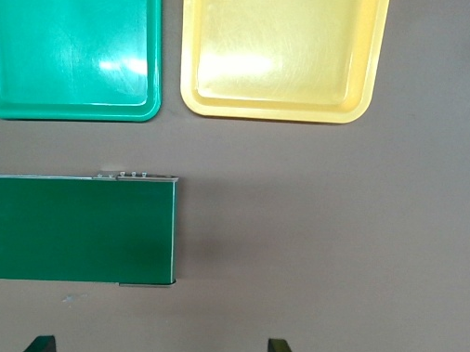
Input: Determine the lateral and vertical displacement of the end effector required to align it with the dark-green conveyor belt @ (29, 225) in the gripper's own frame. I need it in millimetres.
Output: left by 207 millimetres, up by 10 millimetres
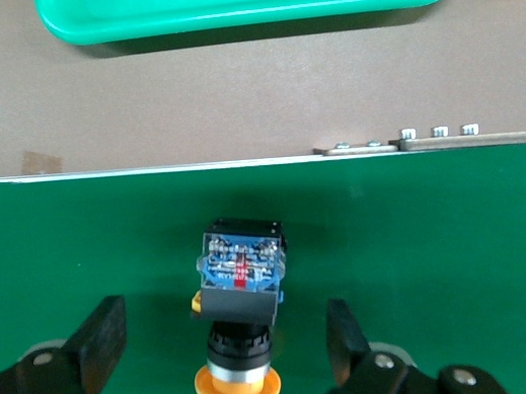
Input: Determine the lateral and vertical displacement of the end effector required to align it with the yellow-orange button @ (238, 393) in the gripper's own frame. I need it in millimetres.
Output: right by 4 millimetres, down by 26 millimetres
